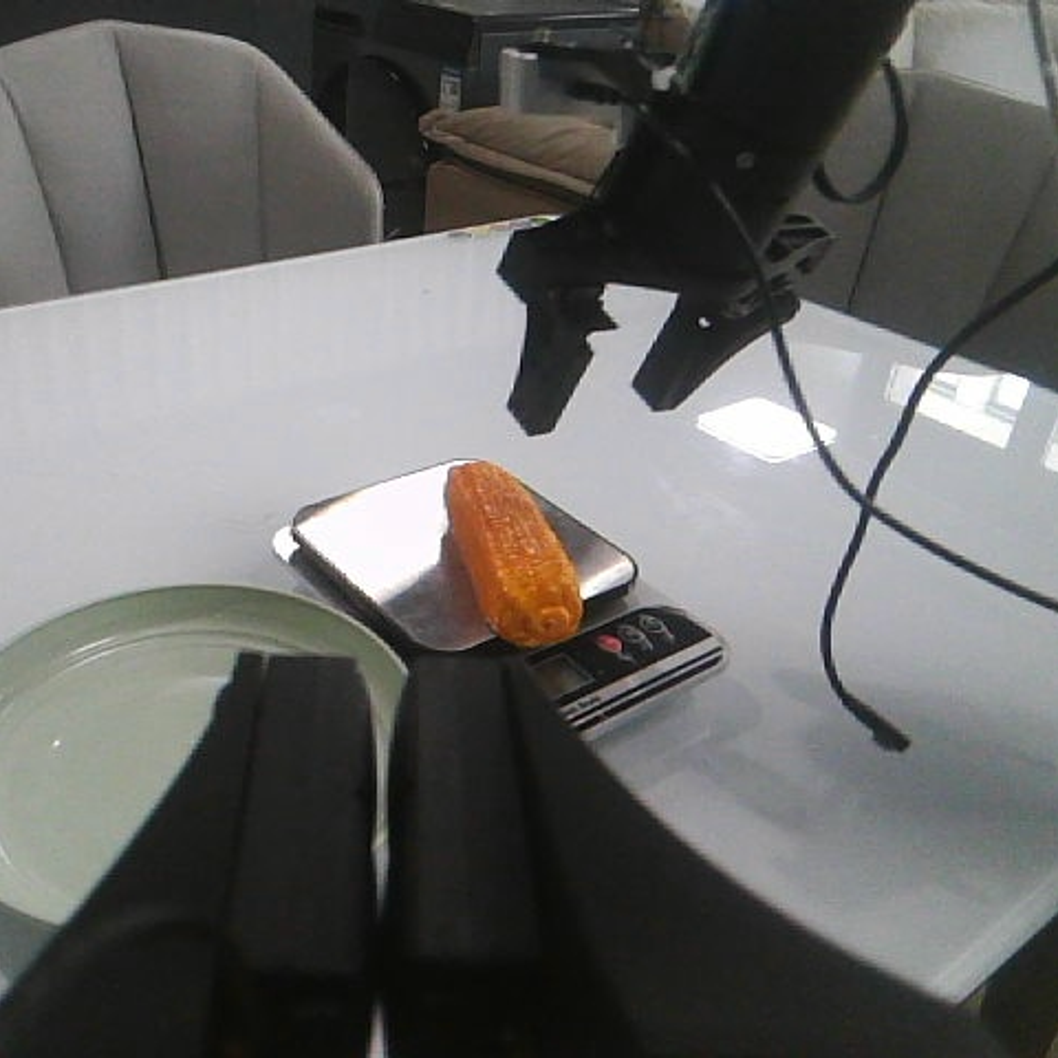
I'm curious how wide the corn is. 42 millimeters.
